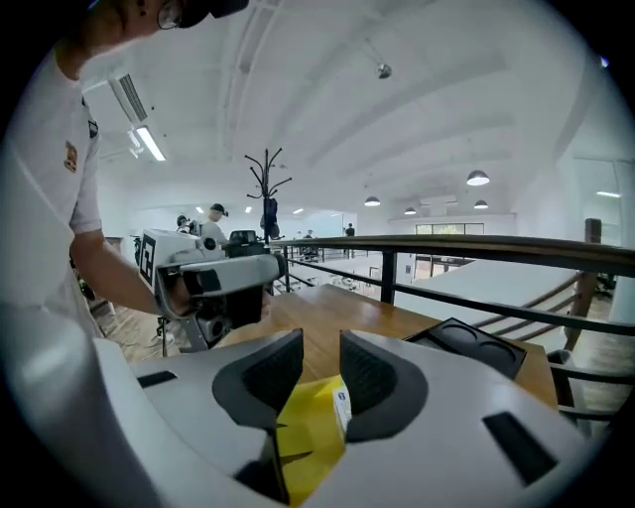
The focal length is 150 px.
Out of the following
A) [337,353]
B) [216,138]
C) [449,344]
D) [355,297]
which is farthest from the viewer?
[216,138]

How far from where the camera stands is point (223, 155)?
12.714ft

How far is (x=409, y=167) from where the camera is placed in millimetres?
4914

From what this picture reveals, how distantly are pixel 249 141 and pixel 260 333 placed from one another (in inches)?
207.98

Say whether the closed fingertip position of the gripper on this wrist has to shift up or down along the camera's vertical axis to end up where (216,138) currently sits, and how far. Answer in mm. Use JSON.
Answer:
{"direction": "up", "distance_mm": 3496}

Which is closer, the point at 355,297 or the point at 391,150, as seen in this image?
the point at 355,297

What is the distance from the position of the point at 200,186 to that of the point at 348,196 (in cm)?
686.3

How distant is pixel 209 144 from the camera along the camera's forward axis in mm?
3204

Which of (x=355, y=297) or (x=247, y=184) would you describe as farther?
(x=247, y=184)

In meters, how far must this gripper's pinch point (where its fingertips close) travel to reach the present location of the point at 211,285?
0.094

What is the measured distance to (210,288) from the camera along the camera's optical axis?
11.5 cm

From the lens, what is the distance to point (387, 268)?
2.331 ft

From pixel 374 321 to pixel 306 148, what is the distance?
5540mm

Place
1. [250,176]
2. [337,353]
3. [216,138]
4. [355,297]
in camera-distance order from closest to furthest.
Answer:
1. [337,353]
2. [355,297]
3. [216,138]
4. [250,176]

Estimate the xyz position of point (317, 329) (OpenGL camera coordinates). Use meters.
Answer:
(-0.009, -0.223, -0.450)

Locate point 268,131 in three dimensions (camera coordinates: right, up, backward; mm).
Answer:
(-1443, 3589, -3330)

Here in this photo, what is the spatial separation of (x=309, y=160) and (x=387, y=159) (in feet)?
9.517

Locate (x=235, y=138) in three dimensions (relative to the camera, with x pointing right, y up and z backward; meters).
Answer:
(-2.443, 3.514, -3.312)

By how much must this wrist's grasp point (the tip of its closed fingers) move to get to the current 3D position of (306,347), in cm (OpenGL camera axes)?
(-3.0, -18.3, -26.0)

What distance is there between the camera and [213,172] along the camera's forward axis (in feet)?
15.014

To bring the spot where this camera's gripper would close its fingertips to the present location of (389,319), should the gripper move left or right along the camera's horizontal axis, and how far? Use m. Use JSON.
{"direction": "right", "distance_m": 0.245}

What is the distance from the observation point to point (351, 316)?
525mm

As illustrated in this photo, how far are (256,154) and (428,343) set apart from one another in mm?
5982

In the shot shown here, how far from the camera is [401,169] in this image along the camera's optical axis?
16.924 feet

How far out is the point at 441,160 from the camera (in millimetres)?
3983

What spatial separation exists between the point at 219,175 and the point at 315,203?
14.210 feet
